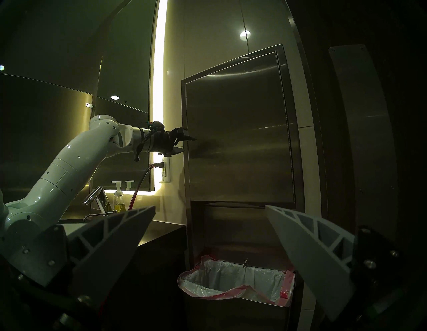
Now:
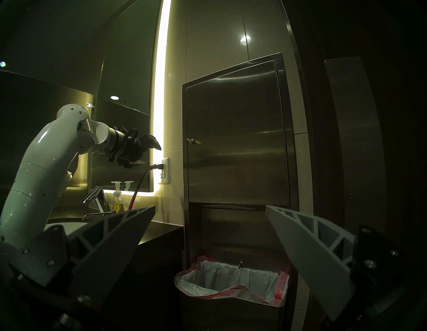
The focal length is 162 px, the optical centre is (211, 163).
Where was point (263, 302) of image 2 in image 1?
[268, 301]
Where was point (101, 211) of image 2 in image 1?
[103, 212]
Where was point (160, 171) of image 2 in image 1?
[161, 170]
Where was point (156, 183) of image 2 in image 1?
[157, 182]
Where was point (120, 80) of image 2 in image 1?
[119, 79]
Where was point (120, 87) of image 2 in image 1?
[119, 86]
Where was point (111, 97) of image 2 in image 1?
[112, 97]
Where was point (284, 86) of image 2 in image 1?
[286, 79]
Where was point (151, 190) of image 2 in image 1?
[152, 189]
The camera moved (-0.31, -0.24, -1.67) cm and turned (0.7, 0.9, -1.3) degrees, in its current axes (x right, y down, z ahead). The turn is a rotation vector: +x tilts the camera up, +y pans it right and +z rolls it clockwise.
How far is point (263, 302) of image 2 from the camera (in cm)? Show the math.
Same point in image 1: (268, 301)
Lens distortion: too large to triangulate
Estimated depth ~ 42.1 cm
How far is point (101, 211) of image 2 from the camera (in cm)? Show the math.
Same point in image 1: (103, 212)
Lens distortion: too large to triangulate
Estimated depth ~ 76.3 cm
